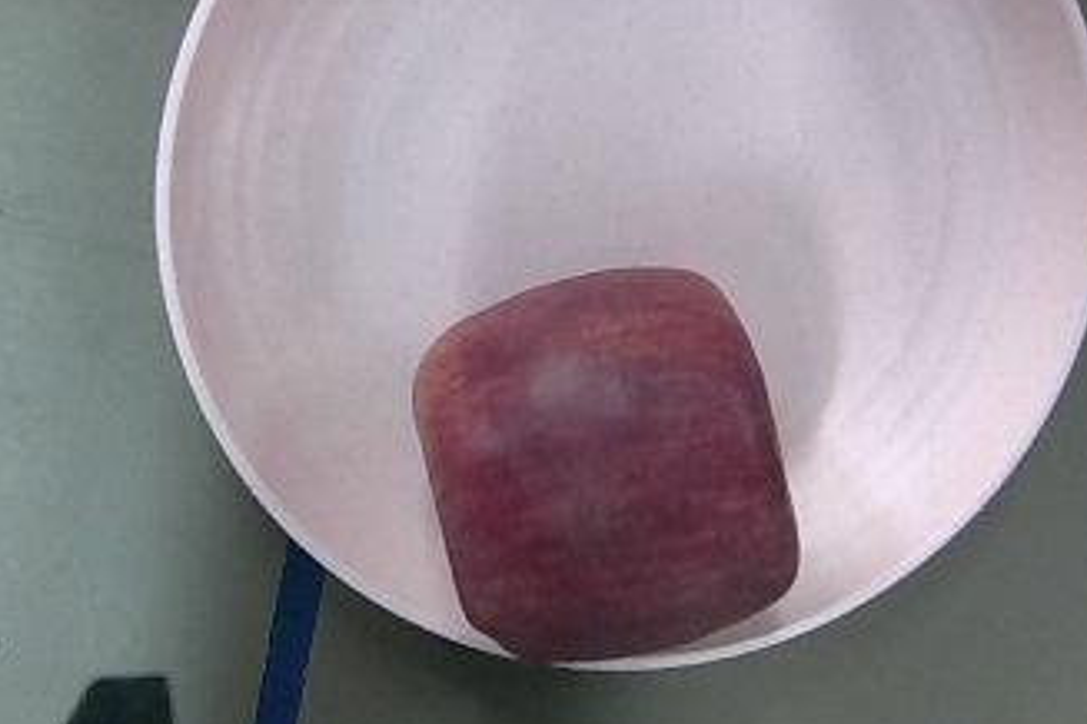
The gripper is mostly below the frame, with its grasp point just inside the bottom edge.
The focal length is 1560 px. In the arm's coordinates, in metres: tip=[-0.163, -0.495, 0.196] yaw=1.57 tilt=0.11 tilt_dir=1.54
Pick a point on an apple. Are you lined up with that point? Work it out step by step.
Apple: pixel (600, 436)
Going straight down, the gripper lands at: (525, 405)
Offset right in the picture ~ 0.013 m
Offset up in the picture ~ -0.005 m
Picture right, in the arm's axes = (cos(yaw), sin(yaw)) = (cos(1.57), sin(1.57)) = (0.001, 1.000)
Picture up, in the arm's axes = (-sin(yaw), cos(yaw)) = (-1.000, 0.001)
Move = offset right * picture right + offset up * picture up = 0.013 * (0.001, 1.000) + (-0.005) * (-1.000, 0.001) = (0.005, 0.013) m
Goal = tip + move = (-0.163, -0.495) + (0.005, 0.013) = (-0.158, -0.482) m
Distance to move = sqrt(0.005**2 + 0.013**2) = 0.014 m
Lined up (within 0.02 m)? 0.014 < 0.02, so yes
